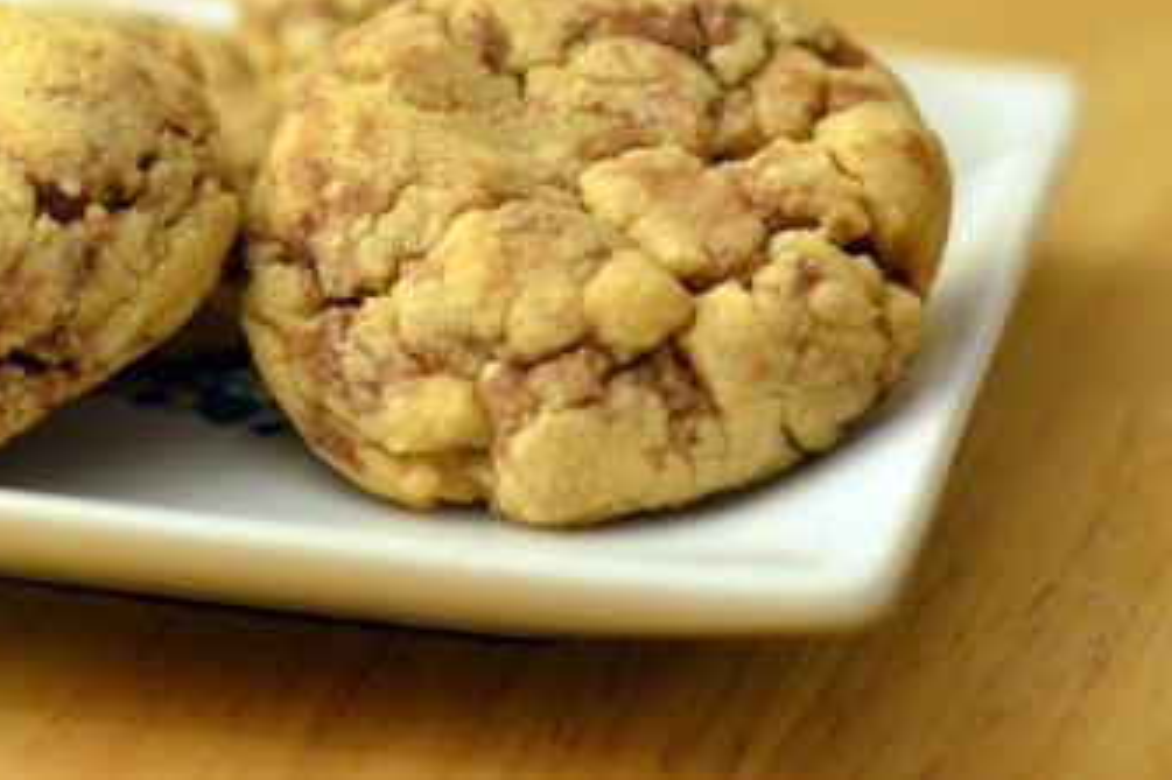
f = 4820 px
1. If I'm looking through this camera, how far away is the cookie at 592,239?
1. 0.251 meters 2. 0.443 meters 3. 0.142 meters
2
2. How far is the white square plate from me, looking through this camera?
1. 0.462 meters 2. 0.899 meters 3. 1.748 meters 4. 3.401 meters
1
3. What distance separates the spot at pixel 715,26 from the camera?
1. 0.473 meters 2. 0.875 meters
1
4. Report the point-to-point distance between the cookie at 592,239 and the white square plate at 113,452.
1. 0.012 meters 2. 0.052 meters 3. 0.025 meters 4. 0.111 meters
2
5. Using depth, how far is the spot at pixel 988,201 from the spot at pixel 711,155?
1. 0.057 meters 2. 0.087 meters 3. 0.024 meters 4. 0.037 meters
1
